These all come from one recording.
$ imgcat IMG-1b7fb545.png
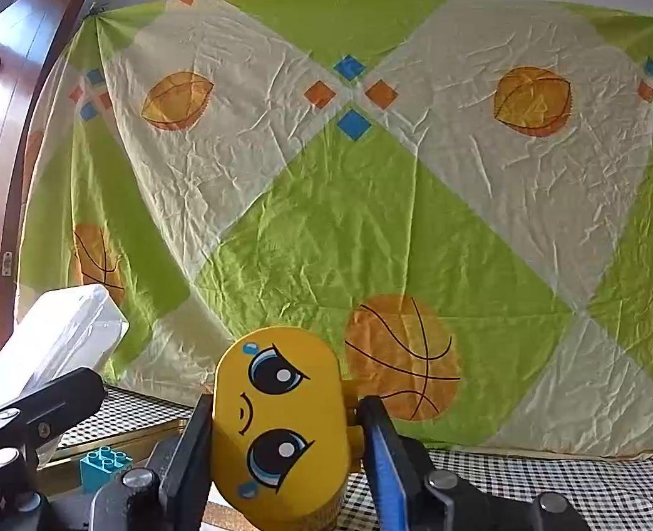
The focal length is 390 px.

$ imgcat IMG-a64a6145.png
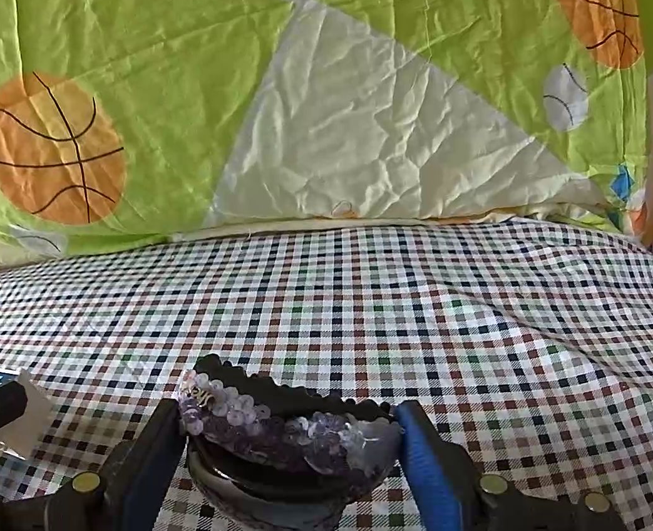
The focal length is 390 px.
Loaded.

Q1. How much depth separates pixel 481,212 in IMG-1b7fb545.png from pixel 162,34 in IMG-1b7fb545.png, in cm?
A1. That's about 14 cm.

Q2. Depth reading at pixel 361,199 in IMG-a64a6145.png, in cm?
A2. Approximately 34 cm.

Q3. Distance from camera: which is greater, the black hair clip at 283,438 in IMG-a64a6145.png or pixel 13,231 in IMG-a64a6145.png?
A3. Pixel 13,231 in IMG-a64a6145.png.

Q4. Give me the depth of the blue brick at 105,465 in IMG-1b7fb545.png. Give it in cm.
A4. Its depth is about 22 cm.

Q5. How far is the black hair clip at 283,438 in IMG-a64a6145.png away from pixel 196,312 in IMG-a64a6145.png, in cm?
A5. Best guess: 19 cm.

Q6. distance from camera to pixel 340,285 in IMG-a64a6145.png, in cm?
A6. Looks like 28 cm.

